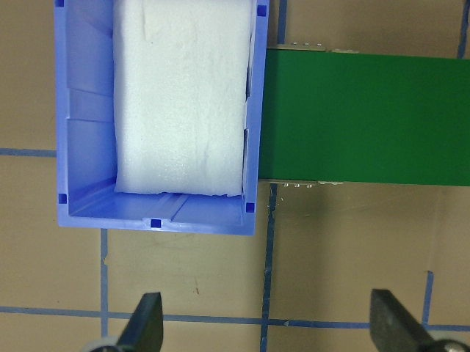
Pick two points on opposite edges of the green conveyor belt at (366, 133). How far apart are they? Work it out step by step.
Actual size ≈ 14.6 cm
Opposite edges: (364, 181), (370, 55)
Apparent size = √((370 - 364)² + (181 - 55)²) = 126 px
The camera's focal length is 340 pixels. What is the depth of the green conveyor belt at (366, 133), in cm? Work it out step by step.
Distance from the camera = focal length · actual size / apparent size = 340 · 14.6 / 126 = 39.4 cm
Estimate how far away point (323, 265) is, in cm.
49.8
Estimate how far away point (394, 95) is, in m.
0.396
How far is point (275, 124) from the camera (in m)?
0.398
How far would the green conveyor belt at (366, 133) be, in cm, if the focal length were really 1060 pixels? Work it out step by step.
Distance from the camera = focal length · actual size / apparent size = 1060 · 14.6 / 126 = 122.8 cm
